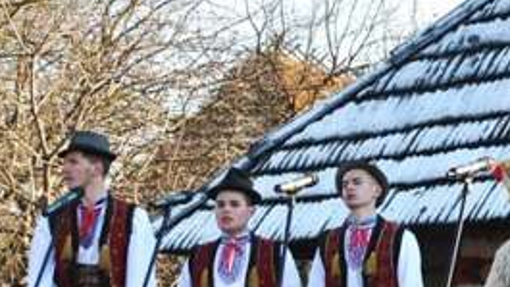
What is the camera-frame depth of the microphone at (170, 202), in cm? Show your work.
Edge pixels: (151, 208), (193, 193)
Actual size across the view ≈ 17.7 cm
Size in pixels = √((193 - 151)² + (208 - 193)²) = 45 px
Focal length ≈ 1870 px
Depth = focal length × actual size / size in pixels = 1870 × 17.7 / 45 = 735.5 cm
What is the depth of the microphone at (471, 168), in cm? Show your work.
Edge pixels: (447, 176), (495, 163)
Actual size across the view ≈ 19.3 cm
Size in pixels = √((495 - 447)² + (176 - 163)²) = 50 px
Depth = focal length × actual size / size in pixels = 1870 × 19.3 / 50 = 721.8 cm
